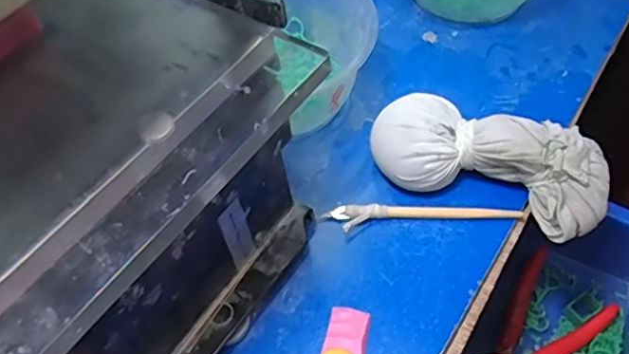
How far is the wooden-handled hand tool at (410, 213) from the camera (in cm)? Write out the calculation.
Opposite edges: (320, 219), (522, 210)
Actual span parallel to the image plane ≈ 12.0 cm
Apparent span = √((522 - 320)² + (219 - 210)²) = 202 px
Focal length ≈ 560 px
Depth = focal length × actual span / apparent span = 560 × 12.0 / 202 = 33.3 cm
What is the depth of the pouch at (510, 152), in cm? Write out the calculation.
Opposite edges: (373, 121), (608, 204)
Actual span parallel to the image plane ≈ 14.7 cm
Apparent span = √((608 - 373)² + (204 - 121)²) = 249 px
Depth = focal length × actual span / apparent span = 560 × 14.7 / 249 = 33.1 cm
